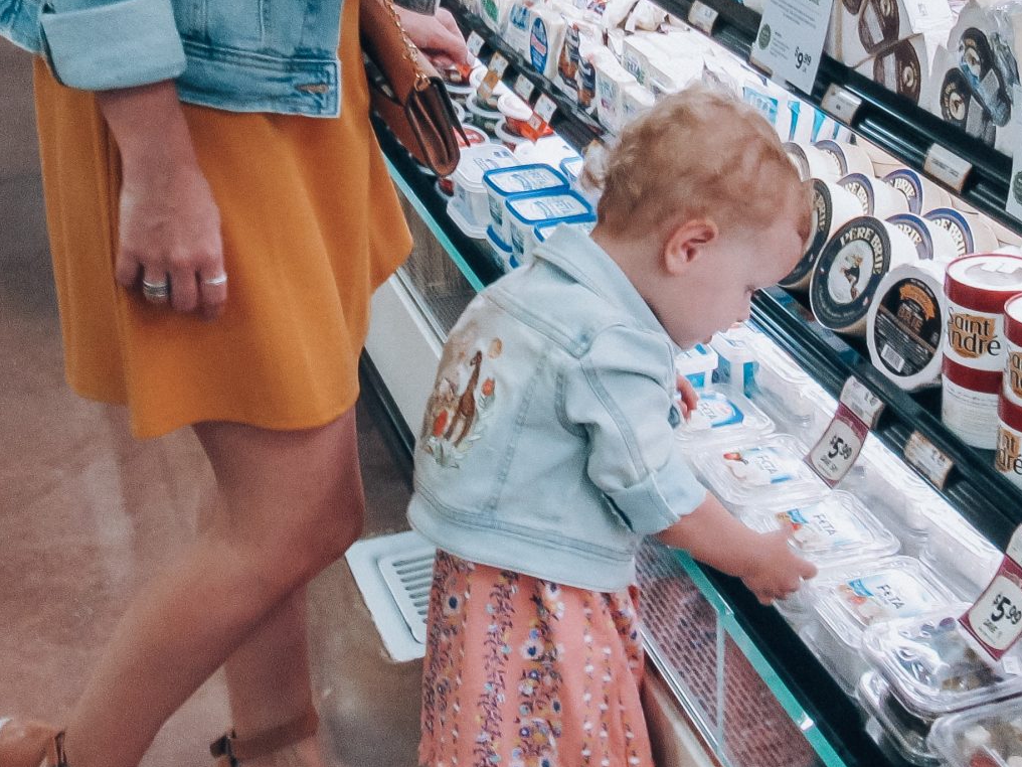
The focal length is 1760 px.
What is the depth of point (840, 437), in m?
2.01
